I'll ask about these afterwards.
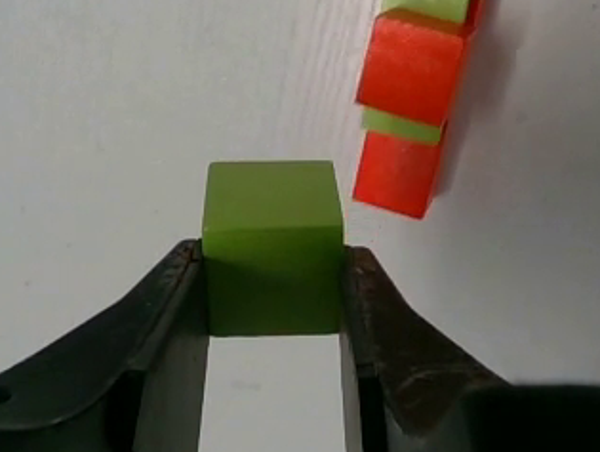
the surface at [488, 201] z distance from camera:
264 mm
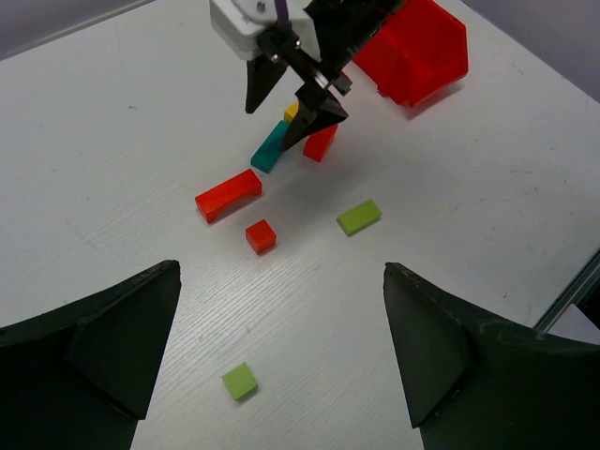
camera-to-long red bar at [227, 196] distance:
418 mm
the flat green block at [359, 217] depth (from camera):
440 mm
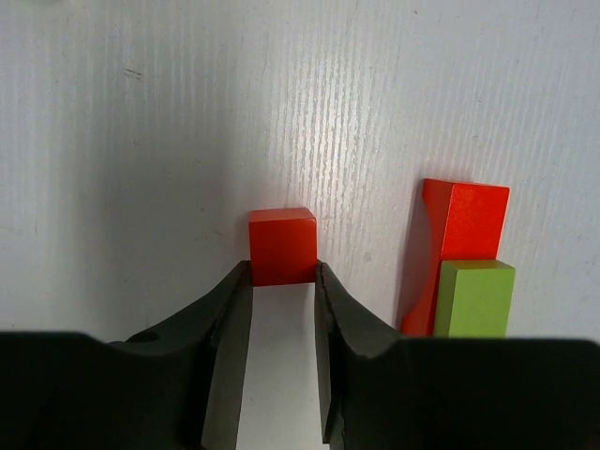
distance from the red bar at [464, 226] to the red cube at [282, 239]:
72 mm
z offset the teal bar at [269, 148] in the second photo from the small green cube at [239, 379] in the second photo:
123 mm
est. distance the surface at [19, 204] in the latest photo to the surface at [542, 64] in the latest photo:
225 mm
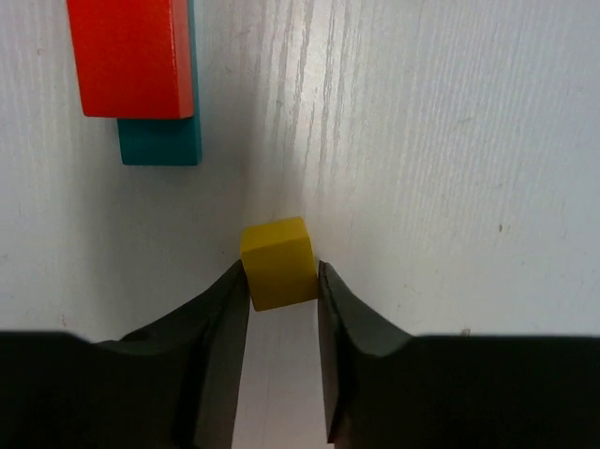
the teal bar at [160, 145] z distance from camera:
122 mm
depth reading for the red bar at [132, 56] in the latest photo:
90 mm
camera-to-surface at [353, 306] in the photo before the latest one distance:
99 mm
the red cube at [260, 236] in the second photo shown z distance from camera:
402 mm
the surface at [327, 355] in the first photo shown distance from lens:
309 mm
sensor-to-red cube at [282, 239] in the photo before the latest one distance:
136 mm
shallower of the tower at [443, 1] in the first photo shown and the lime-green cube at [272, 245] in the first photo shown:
the lime-green cube
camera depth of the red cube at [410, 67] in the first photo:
195 mm
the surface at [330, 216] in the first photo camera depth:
136 mm
